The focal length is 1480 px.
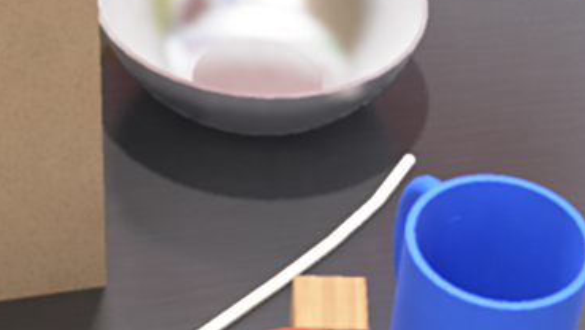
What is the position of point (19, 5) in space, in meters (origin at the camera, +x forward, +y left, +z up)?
(0.561, 0.100, 0.059)

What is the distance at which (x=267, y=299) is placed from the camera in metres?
0.668

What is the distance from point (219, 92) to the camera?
2.246 ft

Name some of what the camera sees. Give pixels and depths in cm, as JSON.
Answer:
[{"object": "bowl", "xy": [259, 16], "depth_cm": 81.5}]

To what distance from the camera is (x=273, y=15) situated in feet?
2.674

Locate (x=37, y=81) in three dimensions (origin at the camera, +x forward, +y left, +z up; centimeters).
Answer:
(58.6, 9.8, 3.2)

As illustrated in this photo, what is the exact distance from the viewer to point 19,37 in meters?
0.570

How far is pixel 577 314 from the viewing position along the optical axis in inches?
21.34

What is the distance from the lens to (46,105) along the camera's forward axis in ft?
1.951

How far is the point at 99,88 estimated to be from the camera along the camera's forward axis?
59.5cm

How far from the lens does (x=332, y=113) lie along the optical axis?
0.711m
